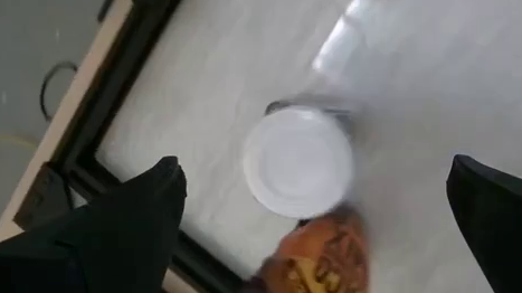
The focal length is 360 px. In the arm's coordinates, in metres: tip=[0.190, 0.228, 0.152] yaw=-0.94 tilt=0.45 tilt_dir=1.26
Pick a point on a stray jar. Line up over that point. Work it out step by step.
Stray jar: at (297, 160)
Where the gripper would land: (334, 162)
Offset right in the image: about -0.014 m
Offset up in the image: about 0.001 m
Image right, in the arm's axes = (cos(yaw), sin(yaw)) = (cos(-0.94), sin(-0.94)) = (0.590, -0.808)
Image up, in the arm's axes = (-sin(yaw), cos(yaw)) = (0.808, 0.590)
Move = offset right * image right + offset up * image up = -0.014 * (0.590, -0.808) + 0.001 * (0.808, 0.590) = (-0.007, 0.012) m
Goal = tip + move = (0.190, 0.228) + (-0.007, 0.012) = (0.183, 0.240) m
Length of the move = sqrt((-0.007)^2 + 0.012^2) = 0.014 m
Lined up before moving (within 0.02 m)? 0.014 < 0.02, so yes
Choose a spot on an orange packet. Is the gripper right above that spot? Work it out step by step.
Orange packet: at (312, 266)
Where the gripper would land: (334, 162)
Offset right in the image: about -0.016 m
Offset up in the image: about -0.055 m
Image right, in the arm's axes = (cos(yaw), sin(yaw)) = (cos(-0.94), sin(-0.94)) = (0.590, -0.808)
Image up, in the arm's axes = (-sin(yaw), cos(yaw)) = (0.808, 0.590)
Move = offset right * image right + offset up * image up = -0.016 * (0.590, -0.808) + (-0.055) * (0.808, 0.590) = (-0.054, -0.020) m
Goal = tip + move = (0.190, 0.228) + (-0.054, -0.020) = (0.136, 0.208) m
Length of the move = sqrt((-0.054)^2 + (-0.020)^2) = 0.058 m
Lined up (within 0.02 m)? 0.058 >= 0.02, so no
